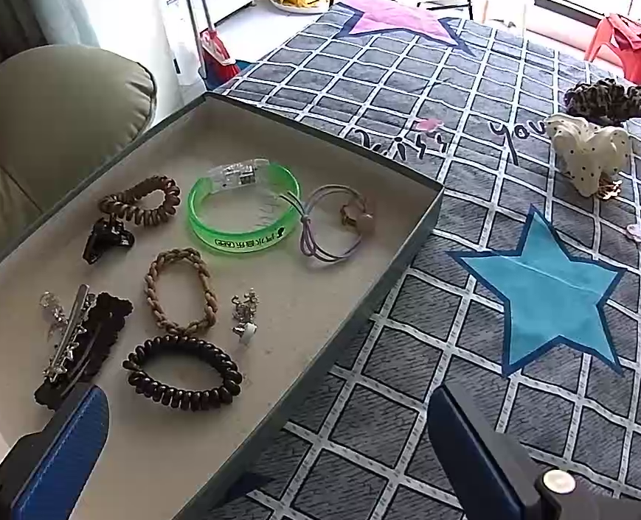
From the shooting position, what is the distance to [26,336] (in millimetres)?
246

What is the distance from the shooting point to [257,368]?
0.239 meters

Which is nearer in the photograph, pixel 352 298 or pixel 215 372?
pixel 215 372

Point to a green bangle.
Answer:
(241, 236)

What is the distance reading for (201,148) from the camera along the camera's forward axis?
0.346 meters

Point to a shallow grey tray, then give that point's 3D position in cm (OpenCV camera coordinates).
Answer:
(338, 294), at (1.1, 2.0, 26.7)

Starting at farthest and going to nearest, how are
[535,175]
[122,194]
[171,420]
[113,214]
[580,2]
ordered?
[580,2] > [535,175] > [122,194] > [113,214] > [171,420]

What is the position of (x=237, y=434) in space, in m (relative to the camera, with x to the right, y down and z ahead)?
(-0.041, 0.089, 0.217)

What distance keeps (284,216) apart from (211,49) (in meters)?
1.165

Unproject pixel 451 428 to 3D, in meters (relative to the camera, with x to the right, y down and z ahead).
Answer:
(0.030, 0.037, 0.093)

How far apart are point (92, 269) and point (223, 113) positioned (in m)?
0.161

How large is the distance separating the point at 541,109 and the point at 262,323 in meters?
0.349

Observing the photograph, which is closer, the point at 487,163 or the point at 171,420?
the point at 171,420

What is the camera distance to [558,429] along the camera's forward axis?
214 millimetres

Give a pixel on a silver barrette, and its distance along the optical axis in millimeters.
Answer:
(69, 334), 237 millimeters

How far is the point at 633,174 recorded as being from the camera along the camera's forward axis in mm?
344

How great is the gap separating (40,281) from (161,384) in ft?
0.431

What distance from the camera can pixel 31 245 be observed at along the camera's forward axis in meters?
0.268

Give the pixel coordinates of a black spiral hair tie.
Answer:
[178,395]

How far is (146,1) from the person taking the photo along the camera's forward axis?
3.350ft

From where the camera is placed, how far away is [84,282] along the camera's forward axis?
27.2 centimetres
